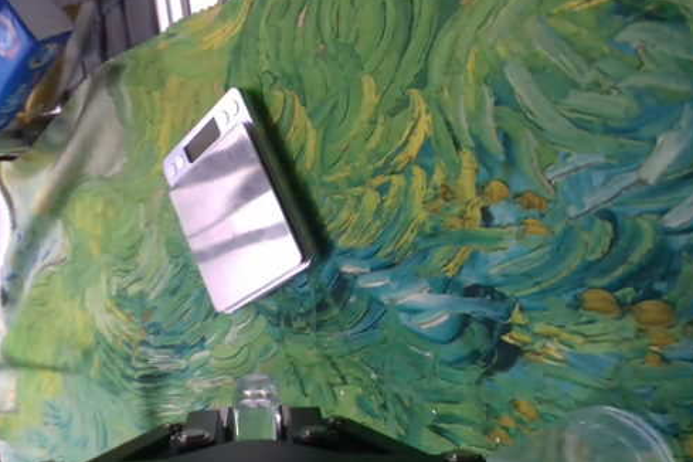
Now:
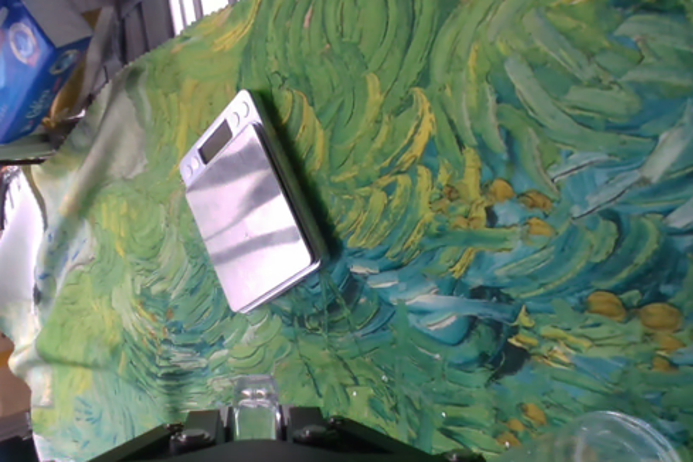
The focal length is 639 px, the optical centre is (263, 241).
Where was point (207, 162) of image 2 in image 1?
[193, 160]
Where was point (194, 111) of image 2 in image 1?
[179, 109]
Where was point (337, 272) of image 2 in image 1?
[327, 272]
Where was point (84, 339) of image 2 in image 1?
[54, 341]
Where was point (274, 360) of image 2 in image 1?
[258, 360]
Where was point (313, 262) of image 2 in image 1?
[304, 261]
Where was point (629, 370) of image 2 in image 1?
[622, 365]
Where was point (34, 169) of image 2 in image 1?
[4, 166]
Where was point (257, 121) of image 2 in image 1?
[247, 119]
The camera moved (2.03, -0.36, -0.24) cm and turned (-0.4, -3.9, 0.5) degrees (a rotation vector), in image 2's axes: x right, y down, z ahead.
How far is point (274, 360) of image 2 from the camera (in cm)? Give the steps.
Match in image 1: (258, 360)
Lens distortion: small
Without the rotation = (258, 360) rotated by (0.4, 3.9, -0.5) degrees = (303, 355)
Shift in x = 303 - 274 = 29 px
Pixels from centre = 303 - 263 = 40 px
Depth = (focal length × move right - pixels from centre × move ahead) / shift = (639 × 2.03 - 40 × (-0.24)) / 29 = (1297.17 - (-9.6)) / 29 = 1306.77 / 29 = 45.1 cm
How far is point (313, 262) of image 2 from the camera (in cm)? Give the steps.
Match in image 1: (304, 261)
Lens distortion: small
Without the rotation = (304, 261) rotated by (0.4, 3.9, -0.5) degrees = (348, 256)
Shift in x = 348 - 313 = 35 px
Pixels from centre = 348 - 263 = 85 px
Depth = (focal length × move right - pixels from centre × move ahead) / shift = (639 × 2.03 - 85 × (-0.24)) / 35 = (1297.17 - (-20.4)) / 35 = 1317.57 / 35 = 37.6 cm
